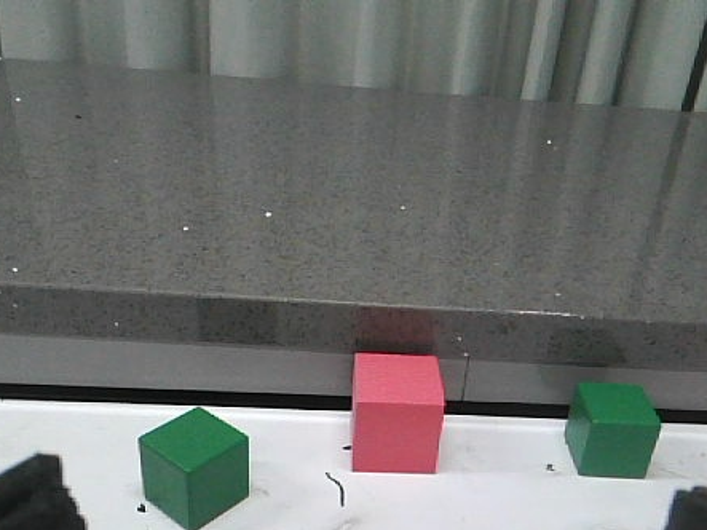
- How much is the width of the green cube at (193, 458)?
A. 11.8 centimetres
B. 7.4 centimetres
- B.
- Set the gripper width for the pink cube at (396, 387): how wide is it?
A. 5.9 centimetres
B. 11.6 centimetres
C. 23.1 centimetres
- A.
- the depth at the pink cube at (396, 387)?
A. 94.8 centimetres
B. 52.5 centimetres
- B.
